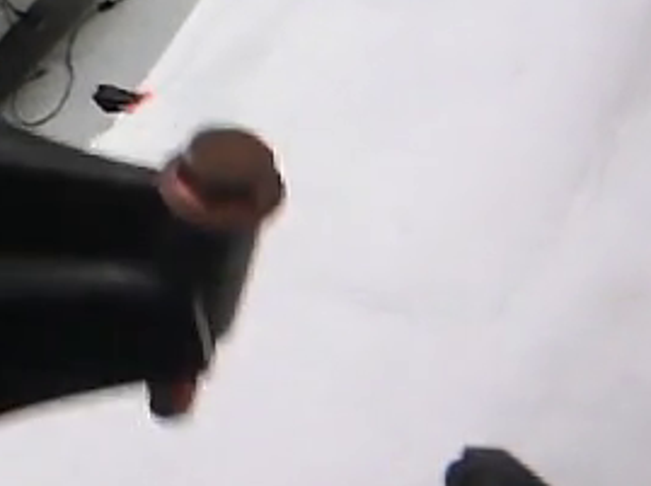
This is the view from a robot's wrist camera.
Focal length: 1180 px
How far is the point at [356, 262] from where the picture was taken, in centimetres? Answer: 62.9
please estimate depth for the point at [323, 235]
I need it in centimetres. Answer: 65.5
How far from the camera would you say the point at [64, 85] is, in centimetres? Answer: 265.8
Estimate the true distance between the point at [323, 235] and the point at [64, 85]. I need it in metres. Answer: 2.120
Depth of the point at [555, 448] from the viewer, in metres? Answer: 0.502
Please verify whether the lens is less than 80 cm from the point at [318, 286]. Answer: Yes.
